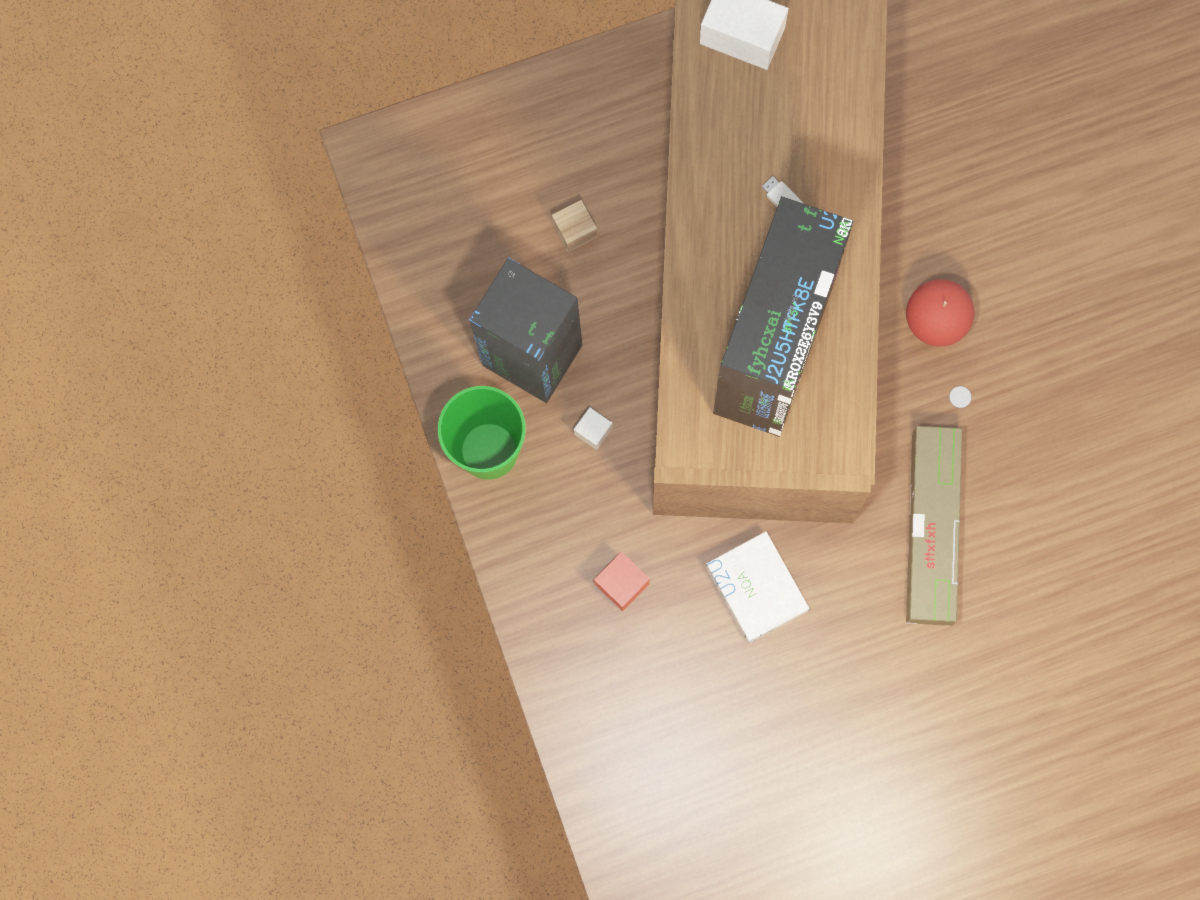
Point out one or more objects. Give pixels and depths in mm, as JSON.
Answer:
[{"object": "block", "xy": [593, 428], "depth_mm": 2355}]

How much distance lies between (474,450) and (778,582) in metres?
0.327

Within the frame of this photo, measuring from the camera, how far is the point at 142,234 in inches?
130.59

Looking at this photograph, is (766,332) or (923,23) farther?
(923,23)

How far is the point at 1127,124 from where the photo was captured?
243.1 cm

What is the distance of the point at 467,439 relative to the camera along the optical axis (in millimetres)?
2379

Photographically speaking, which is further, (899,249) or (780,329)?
(899,249)

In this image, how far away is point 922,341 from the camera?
236.6 centimetres

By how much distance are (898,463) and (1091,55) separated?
468mm

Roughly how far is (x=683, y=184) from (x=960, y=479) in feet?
1.307

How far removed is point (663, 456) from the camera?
7.179 feet

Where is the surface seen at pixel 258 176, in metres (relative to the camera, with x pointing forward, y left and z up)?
(3.330, 0.472, 0.378)

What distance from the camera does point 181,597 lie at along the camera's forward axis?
3.224 m

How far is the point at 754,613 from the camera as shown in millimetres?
2318

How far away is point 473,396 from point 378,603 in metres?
0.975

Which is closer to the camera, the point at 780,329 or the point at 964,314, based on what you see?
the point at 780,329

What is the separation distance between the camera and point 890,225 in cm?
241.6

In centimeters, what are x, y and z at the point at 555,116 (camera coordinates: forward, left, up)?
(244.2, 4.5, 33.8)
